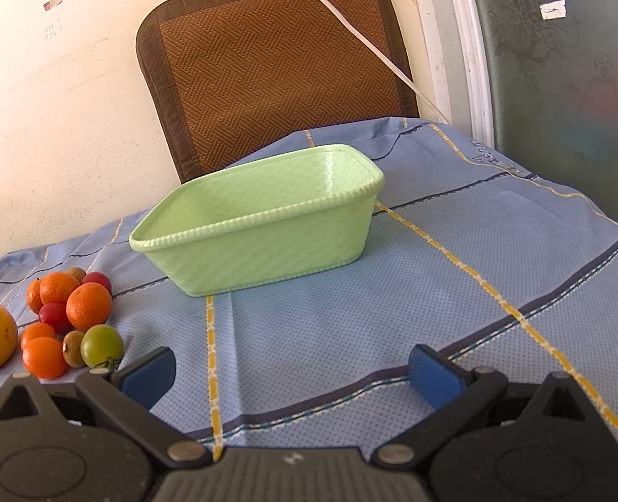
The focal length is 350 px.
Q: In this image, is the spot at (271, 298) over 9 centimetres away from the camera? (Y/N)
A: Y
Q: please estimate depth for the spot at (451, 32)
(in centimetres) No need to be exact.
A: Looks like 45 centimetres.
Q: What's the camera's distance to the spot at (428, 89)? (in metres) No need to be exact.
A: Around 0.53 metres.
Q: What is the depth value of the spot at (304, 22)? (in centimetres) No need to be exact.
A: Somewhere near 43 centimetres.
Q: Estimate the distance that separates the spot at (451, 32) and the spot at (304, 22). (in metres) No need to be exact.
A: About 0.23 metres apart.
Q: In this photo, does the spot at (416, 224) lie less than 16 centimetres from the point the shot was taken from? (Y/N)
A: N
